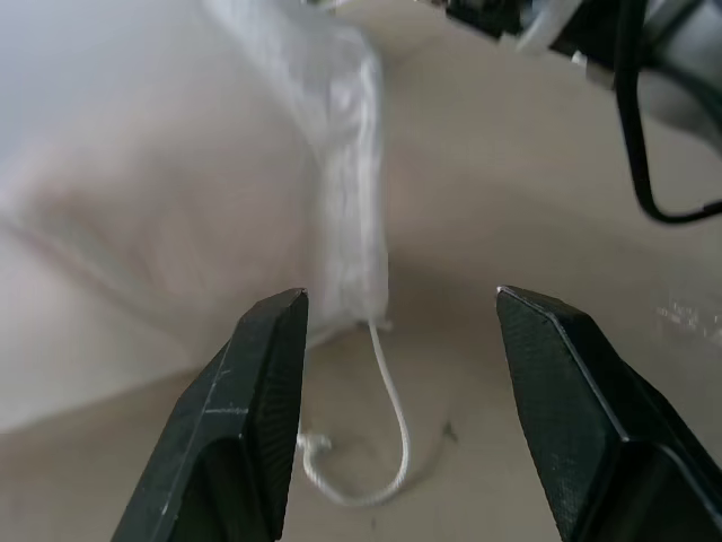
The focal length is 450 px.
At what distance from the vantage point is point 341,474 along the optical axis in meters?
0.17

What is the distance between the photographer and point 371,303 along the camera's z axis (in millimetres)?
206

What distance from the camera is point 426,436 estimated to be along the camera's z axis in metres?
0.18

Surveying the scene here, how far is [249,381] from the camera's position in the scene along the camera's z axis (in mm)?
65

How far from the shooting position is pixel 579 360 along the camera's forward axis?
0.222ft

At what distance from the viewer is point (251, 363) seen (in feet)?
0.23

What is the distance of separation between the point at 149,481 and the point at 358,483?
0.12 meters

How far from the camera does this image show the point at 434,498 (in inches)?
6.63

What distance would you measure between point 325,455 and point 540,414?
0.375 feet

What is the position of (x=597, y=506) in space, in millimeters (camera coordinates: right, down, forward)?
(33, 33, 62)

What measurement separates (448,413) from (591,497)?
128 mm

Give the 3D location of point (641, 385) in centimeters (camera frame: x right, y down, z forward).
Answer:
(4.0, 1.6, 6.4)

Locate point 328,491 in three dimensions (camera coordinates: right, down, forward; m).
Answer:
(-0.012, 0.081, 0.164)

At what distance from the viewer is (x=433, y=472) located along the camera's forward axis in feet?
0.57

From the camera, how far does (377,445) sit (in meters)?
0.18

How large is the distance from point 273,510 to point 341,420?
115 millimetres

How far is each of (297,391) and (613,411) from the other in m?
0.05
